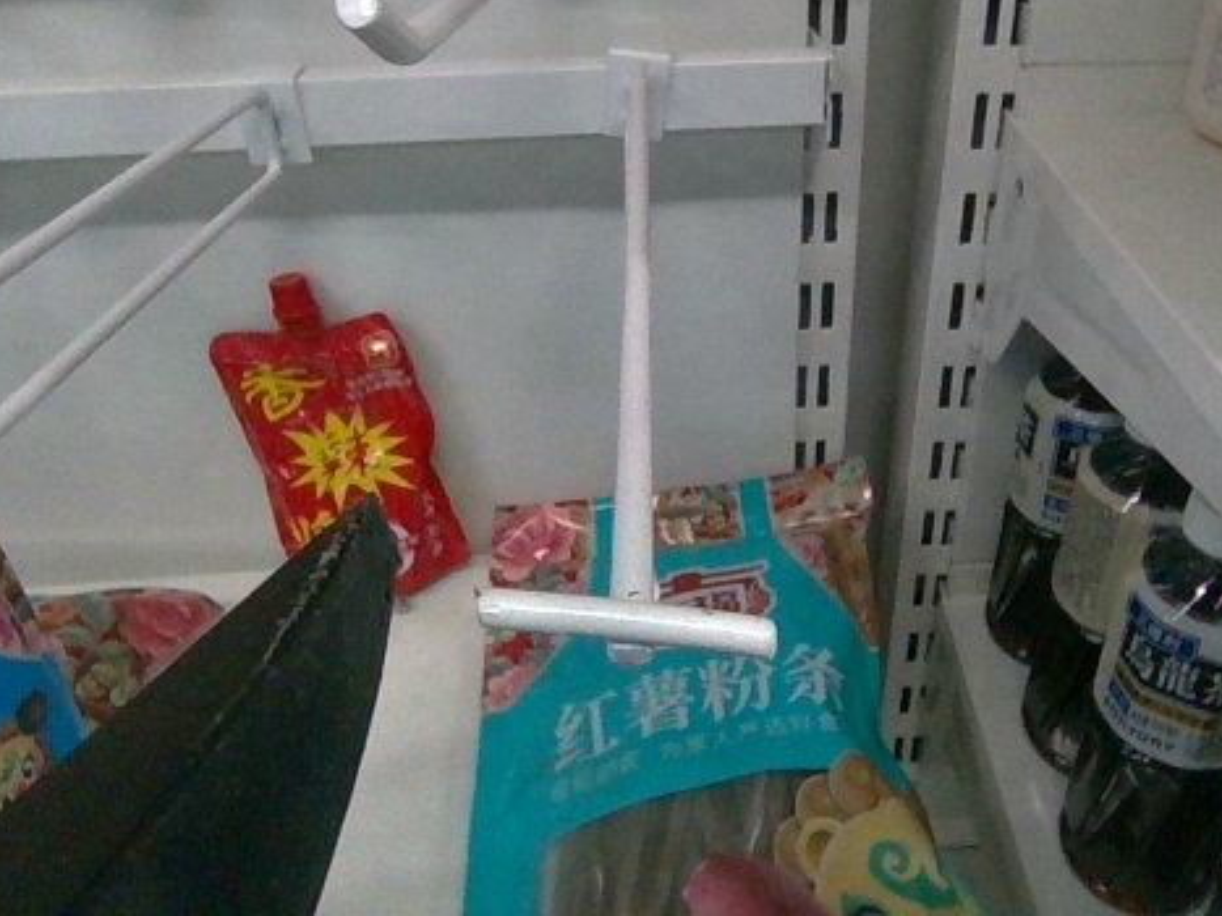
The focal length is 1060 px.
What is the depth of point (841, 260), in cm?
52.8
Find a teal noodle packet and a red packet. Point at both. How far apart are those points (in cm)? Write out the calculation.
Teal noodle packet: pixel (686, 783), depth ≈ 40.3 cm
Red packet: pixel (325, 393), depth ≈ 50.2 cm
Gap in the image plane ≈ 22.6 cm
Depth gap = 50.2 − 40.3 = 9.9 cm
Distance = √(gap in the image plane² + depth gap²) = √(22.6² + 9.9²) = 24.7 cm
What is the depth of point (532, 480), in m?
0.555
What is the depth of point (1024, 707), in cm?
54.7
